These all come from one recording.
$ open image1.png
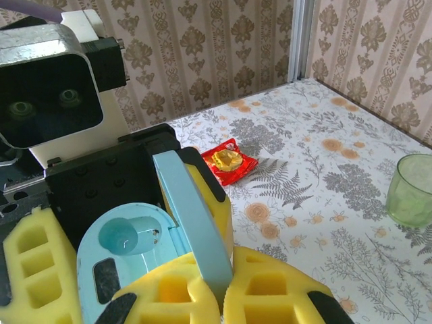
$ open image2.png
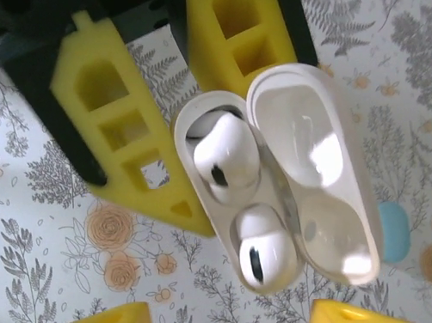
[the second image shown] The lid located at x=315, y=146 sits 0.052 meters from the gripper's fingertips.
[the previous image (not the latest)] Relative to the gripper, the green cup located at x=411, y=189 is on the right.
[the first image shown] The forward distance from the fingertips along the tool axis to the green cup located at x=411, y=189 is 0.233 meters.
